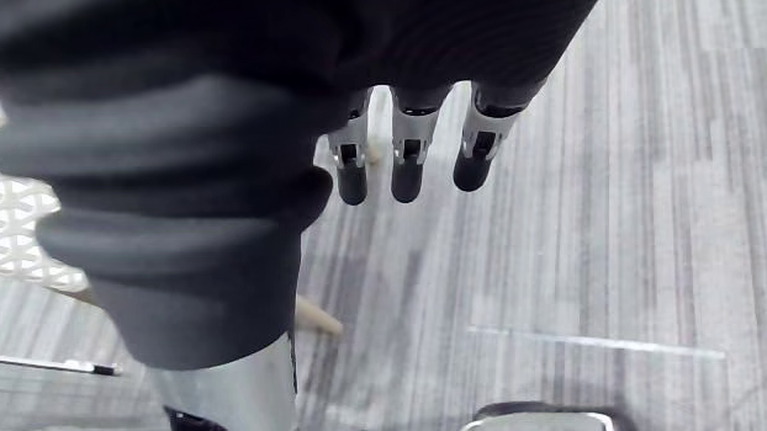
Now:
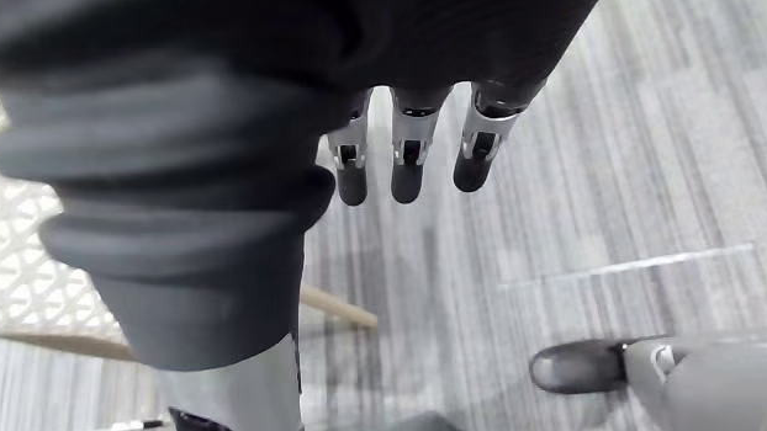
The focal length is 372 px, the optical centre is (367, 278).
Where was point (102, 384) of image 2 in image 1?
[71, 319]
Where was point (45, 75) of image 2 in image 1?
on the gripper
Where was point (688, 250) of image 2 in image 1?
[659, 342]
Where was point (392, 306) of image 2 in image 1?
[360, 318]
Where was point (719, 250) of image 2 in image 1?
[689, 351]
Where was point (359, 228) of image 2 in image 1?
[350, 233]
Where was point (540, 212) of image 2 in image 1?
[526, 265]
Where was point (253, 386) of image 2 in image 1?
on the gripper
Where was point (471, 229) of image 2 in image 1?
[455, 264]
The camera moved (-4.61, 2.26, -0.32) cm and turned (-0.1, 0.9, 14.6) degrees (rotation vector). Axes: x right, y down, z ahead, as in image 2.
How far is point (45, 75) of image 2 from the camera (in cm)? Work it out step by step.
In image 1: it moves with the camera, so can't triangulate
Depth by eye ≈ 3.6 cm
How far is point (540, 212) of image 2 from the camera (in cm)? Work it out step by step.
In image 1: (526, 265)
Lens distortion: small
With the camera's turn undone = (526, 265) rotated by (0.1, -0.9, -14.6) degrees = (511, 226)
Shift in x = 511 - 540 = -29 px
Pixels from centre = 511 - 367 = 144 px
Depth = (focal length * move right - pixels from centre * move ahead) / shift = (372 * (-4.61) - 144 * (-0.32)) / (-29) = (-1714.92 - (-46.08)) / (-29) = -1668.84 / (-29) = 57.5 cm
